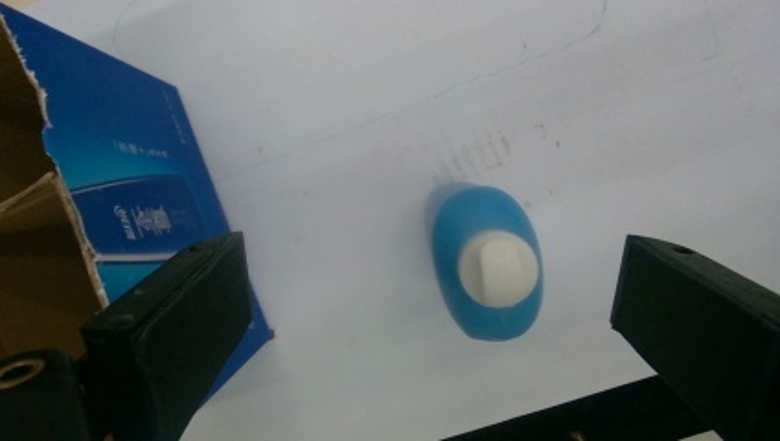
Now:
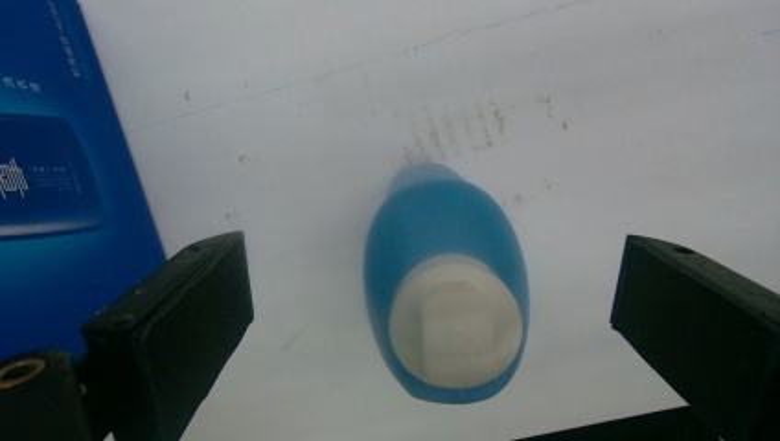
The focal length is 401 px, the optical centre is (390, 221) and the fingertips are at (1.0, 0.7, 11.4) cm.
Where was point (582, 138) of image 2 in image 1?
[573, 153]
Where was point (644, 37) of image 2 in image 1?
[611, 71]
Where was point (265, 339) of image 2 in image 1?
[333, 339]
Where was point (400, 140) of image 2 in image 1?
[429, 167]
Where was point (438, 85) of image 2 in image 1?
[455, 122]
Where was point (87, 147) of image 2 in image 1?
[195, 196]
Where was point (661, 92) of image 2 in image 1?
[631, 111]
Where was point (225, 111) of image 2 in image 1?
[291, 157]
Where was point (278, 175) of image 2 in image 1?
[337, 203]
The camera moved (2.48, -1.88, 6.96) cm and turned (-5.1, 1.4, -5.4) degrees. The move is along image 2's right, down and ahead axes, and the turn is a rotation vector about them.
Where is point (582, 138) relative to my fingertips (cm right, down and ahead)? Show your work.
Match in image 1: (573, 153)
Lens distortion: small
Corrected for the turn = (573, 153) rotated by (5.1, -1.4, 5.4) degrees = (572, 134)
Parallax in x = 572 − 582 = -10 px
Pixels from centre = 572 − 390 = 182 px
Depth = (focal length × move right − pixels from centre × move ahead) ÷ parallax = (401 × 2.48 − 182 × 6.96) ÷ (-10) = (994.48 − 1266.72) ÷ (-10) = -272.24 ÷ (-10) = 27.2 cm
Right of the camera = (x − centre x) × depth ÷ focal length = (582 − 390) × 27.2 ÷ 401 = 13.0 cm
Down from the camera = (y − centre y) × depth ÷ focal length = (138 − 221) × 27.2 ÷ 401 = -5.6 cm
From the fingertips = (right, down, depth) − fingertips = (13.0, -5.6, 27.2) − (1.0, 0.7, 11.4) = (12.0, -6.3, 15.8) cm
Between the fingers? no
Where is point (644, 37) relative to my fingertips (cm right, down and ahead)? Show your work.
Match in image 1: (611, 71)
Lens distortion: small
Corrected for the turn = (611, 71) rotated by (5.1, -1.4, 5.4) degrees = (621, 53)
Parallax in x = 621 − 644 = -23 px
Pixels from centre = 621 − 390 = 231 px
Depth = (focal length × move right − pixels from centre × move ahead) ÷ parallax = (401 × 2.48 − 231 × 6.96) ÷ (-23) = (994.48 − 1607.76) ÷ (-23) = -613.28 ÷ (-23) = 26.7 cm
Right of the camera ≈ 17.1 cm
Down from the camera ≈ -12.5 cm
From the fingertips = (right, down, depth) − fingertips = (17.1, -12.5, 26.7) − (1.0, 0.7, 11.4) = (16.1, -13.2, 15.3) cm
Between the fingers? no
